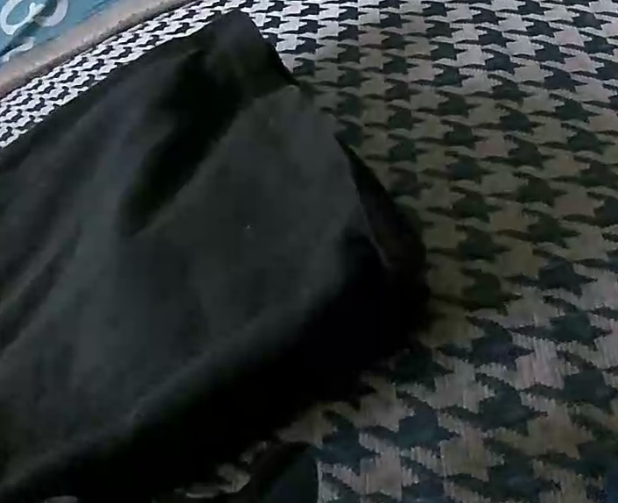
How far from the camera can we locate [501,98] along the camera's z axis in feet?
0.91

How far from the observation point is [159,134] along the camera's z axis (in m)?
0.27

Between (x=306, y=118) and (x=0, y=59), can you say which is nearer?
(x=306, y=118)

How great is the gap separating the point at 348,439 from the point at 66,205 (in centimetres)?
17.4

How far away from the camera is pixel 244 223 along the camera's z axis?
8.59 inches

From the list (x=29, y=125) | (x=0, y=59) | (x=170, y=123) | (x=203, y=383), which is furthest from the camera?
(x=0, y=59)

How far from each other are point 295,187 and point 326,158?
0.01 meters

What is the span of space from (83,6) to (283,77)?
0.33m

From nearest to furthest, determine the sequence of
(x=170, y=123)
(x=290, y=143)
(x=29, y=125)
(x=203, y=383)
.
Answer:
(x=203, y=383)
(x=290, y=143)
(x=170, y=123)
(x=29, y=125)

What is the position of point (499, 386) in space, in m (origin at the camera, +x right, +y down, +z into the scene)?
(0.055, 0.039, 0.183)

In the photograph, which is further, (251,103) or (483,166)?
(251,103)

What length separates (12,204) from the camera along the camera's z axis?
0.30 meters

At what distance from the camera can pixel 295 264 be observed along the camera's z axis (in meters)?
0.19

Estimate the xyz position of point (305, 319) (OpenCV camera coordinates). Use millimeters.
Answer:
(-1, 19, 182)

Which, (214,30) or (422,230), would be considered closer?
(422,230)

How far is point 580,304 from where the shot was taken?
191 mm

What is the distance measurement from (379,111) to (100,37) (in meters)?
0.32

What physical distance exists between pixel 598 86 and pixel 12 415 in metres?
0.27

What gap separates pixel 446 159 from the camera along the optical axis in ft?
0.86

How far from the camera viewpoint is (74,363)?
0.22 meters

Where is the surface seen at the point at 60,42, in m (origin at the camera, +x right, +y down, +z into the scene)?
(-0.223, -0.181, 0.524)

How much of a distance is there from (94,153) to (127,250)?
80 millimetres

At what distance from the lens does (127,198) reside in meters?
0.26
